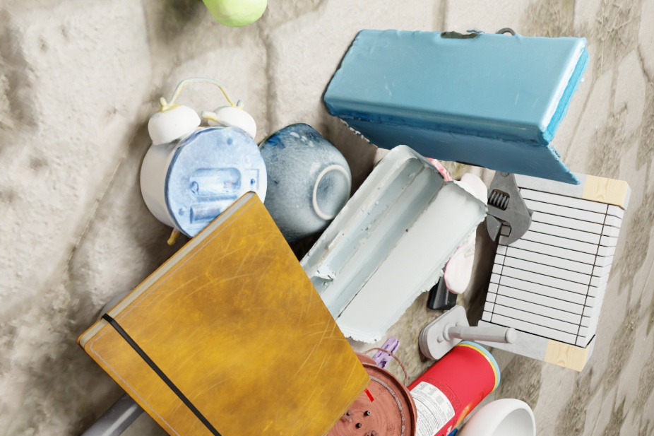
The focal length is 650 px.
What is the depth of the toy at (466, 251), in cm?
73.4
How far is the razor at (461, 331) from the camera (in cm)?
82.7
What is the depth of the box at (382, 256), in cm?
64.5
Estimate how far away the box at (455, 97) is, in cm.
58.7
